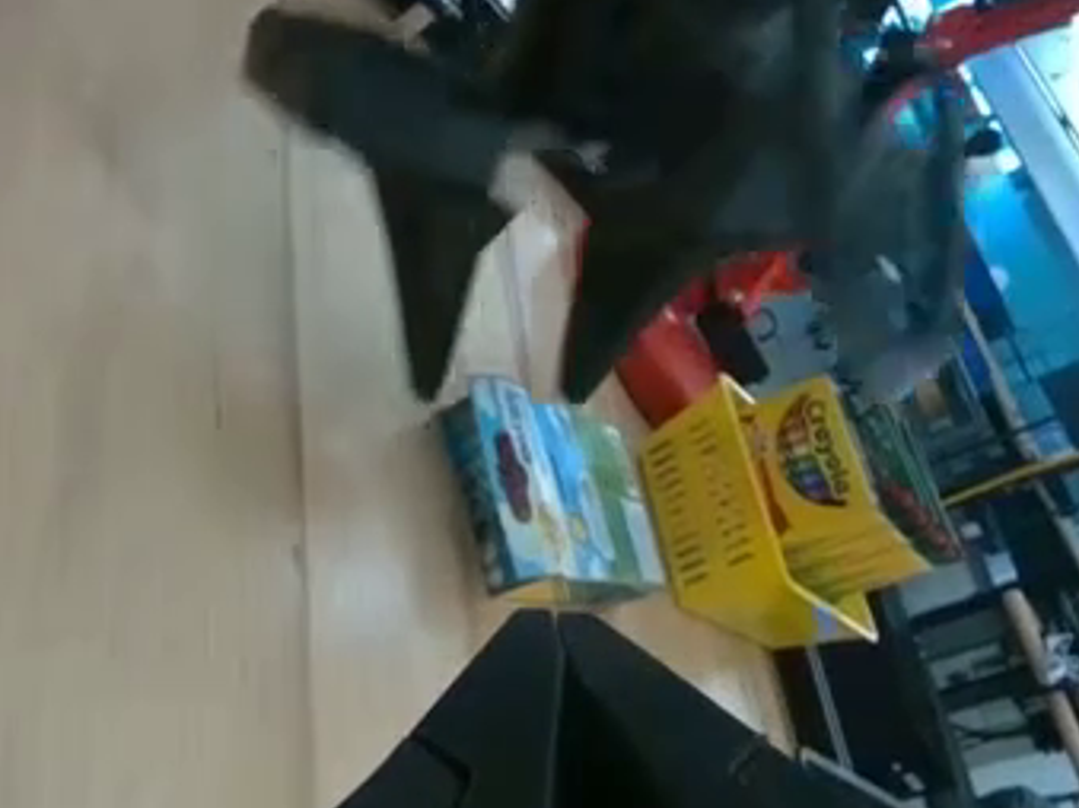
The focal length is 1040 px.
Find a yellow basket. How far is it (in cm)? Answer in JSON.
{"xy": [740, 590], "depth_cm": 47.3}
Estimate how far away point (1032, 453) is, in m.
3.048
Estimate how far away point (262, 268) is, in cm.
31.0
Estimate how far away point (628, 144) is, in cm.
26.3
